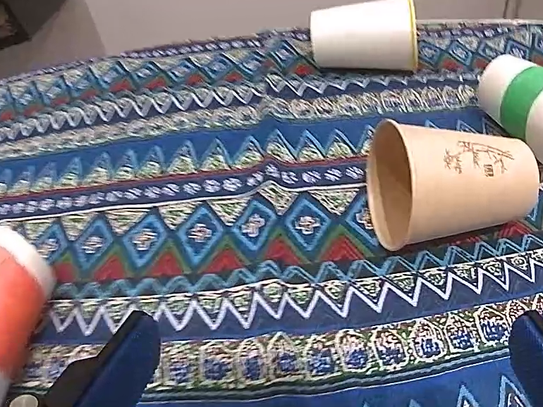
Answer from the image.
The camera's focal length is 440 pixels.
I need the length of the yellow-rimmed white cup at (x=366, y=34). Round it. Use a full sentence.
Judging from the image, the yellow-rimmed white cup at (x=366, y=34) is about 4 inches long.

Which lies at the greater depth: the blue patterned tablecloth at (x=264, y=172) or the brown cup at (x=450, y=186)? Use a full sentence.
Between the blue patterned tablecloth at (x=264, y=172) and the brown cup at (x=450, y=186), the more distant from the lens is the blue patterned tablecloth.

